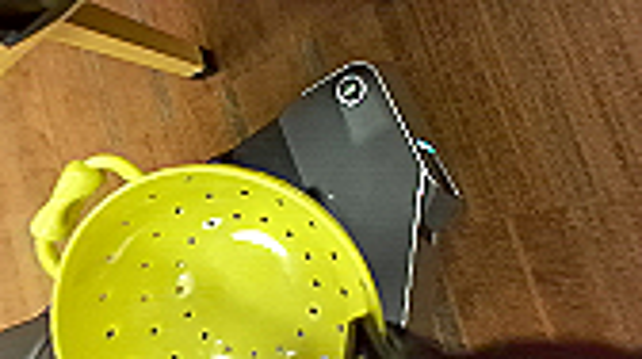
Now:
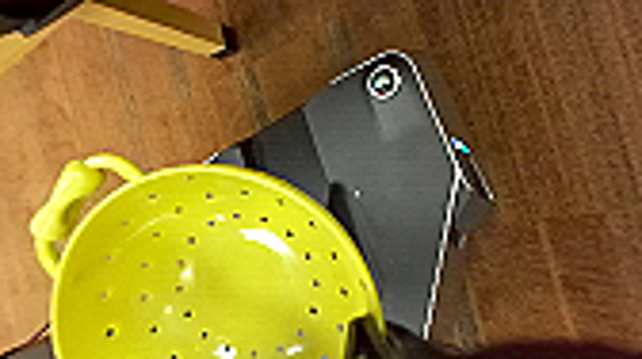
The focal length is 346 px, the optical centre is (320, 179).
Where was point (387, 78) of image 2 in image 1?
[354, 86]
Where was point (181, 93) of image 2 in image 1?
[162, 114]
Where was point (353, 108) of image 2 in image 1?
[324, 116]
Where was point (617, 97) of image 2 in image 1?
[566, 99]
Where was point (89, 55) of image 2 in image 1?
[71, 81]
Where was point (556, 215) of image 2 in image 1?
[522, 212]
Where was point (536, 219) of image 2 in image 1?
[504, 216]
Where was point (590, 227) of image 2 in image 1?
[554, 221]
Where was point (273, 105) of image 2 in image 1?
[252, 120]
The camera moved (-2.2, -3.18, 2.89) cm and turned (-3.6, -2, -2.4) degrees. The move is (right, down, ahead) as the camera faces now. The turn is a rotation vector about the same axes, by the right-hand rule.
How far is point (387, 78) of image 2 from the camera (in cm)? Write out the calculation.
Match in image 1: (354, 86)
Lens distortion: small
With the camera's turn undone = (354, 86) rotated by (3.6, 2, 2.4) degrees = (371, 64)
Parallax in x = 371 - 387 = -16 px
Pixels from centre = 371 - 320 = 51 px
Depth = (focal length * move right - pixels from centre * move ahead) / parallax = (346 * (-2.2) - 51 * 2.89) / (-16) = (-761.2 - 147.39) / (-16) = -908.59 / (-16) = 56.8 cm
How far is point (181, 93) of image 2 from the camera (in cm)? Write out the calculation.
Match in image 1: (162, 114)
Lens distortion: small
With the camera's turn undone = (162, 114) rotated by (3.6, 2, 2.4) degrees = (178, 86)
Parallax in y = 86 - 93 = -7 px, too small to triangulate
Depth by eye ≈ 123.4 cm
